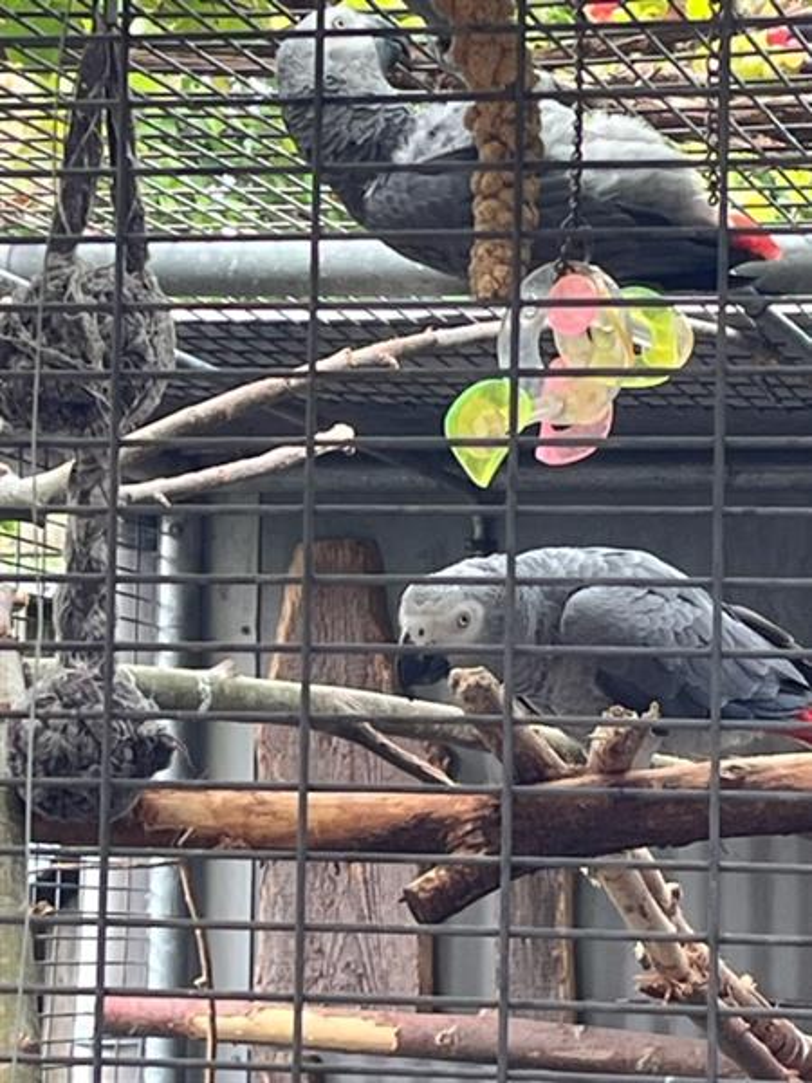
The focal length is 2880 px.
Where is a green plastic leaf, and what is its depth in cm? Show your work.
Pixel: (484, 425)
Endpoints: (468, 475), (502, 378)
Size in pixels = √((502 - 468)² + (475 - 378)²) = 103 px
Real size ≈ 5.3 cm
Depth = focal length · real size / size in pixels = 2880 · 5.3 / 103 = 148.2 cm
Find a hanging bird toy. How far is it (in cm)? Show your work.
Pixel: (571, 365)
Endpoints: (457, 459), (655, 293)
Size in pixels = √((655 - 457)² + (459 - 293)²) = 258 px
Real size ≈ 13.1 cm
Depth = focal length · real size / size in pixels = 2880 · 13.1 / 258 = 146.2 cm
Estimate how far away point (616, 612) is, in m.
2.046
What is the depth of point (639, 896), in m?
1.971
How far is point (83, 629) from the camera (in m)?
1.509
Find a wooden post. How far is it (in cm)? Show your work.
Pixel: (336, 766)
Endpoints: (271, 1080), (336, 544)
Size in pixels = √((336 - 271)² + (1080 - 544)²) = 540 px
Real size ≈ 52.1 cm
Depth = focal length · real size / size in pixels = 2880 · 52.1 / 540 = 277.9 cm
